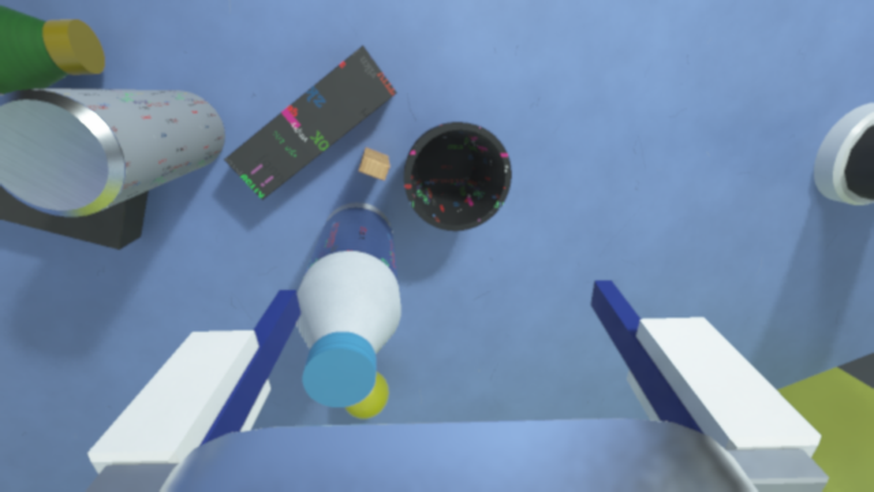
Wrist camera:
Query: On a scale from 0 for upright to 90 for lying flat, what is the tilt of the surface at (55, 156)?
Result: 90 degrees
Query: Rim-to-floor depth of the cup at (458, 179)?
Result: 57 mm
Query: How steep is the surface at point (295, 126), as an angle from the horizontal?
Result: 0 degrees
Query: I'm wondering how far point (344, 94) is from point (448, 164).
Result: 97 mm
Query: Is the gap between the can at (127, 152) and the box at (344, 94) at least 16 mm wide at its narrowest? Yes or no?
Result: no
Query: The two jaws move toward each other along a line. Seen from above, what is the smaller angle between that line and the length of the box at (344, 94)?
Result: 34 degrees
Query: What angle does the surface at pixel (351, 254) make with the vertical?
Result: 0 degrees
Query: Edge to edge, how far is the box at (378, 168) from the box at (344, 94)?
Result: 17 mm
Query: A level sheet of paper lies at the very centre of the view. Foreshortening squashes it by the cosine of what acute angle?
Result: 22 degrees
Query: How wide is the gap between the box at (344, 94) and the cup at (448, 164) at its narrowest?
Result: 31 mm
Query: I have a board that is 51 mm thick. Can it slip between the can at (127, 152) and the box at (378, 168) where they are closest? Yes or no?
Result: yes
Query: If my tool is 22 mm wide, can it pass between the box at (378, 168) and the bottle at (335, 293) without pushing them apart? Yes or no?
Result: yes
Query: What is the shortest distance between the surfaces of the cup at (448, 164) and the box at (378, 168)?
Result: 10 mm
